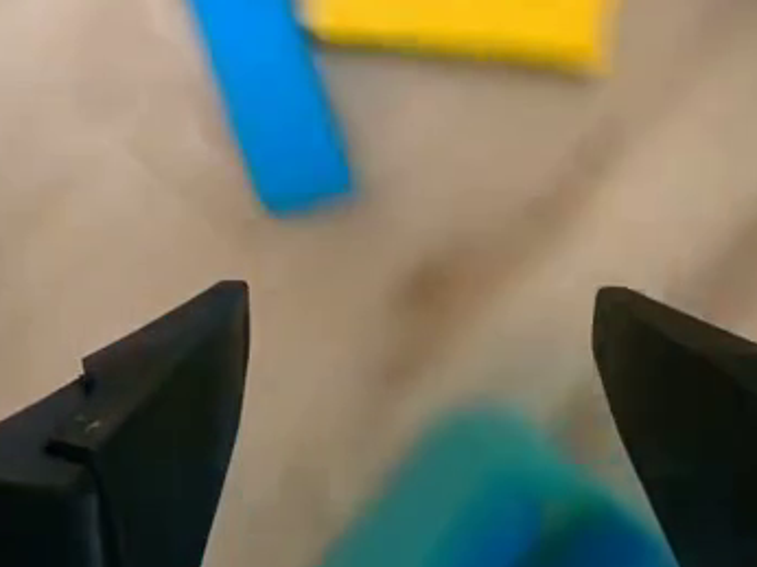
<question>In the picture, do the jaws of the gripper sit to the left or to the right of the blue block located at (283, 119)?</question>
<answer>Right.</answer>
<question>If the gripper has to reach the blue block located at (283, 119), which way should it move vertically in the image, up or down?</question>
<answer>Up.</answer>
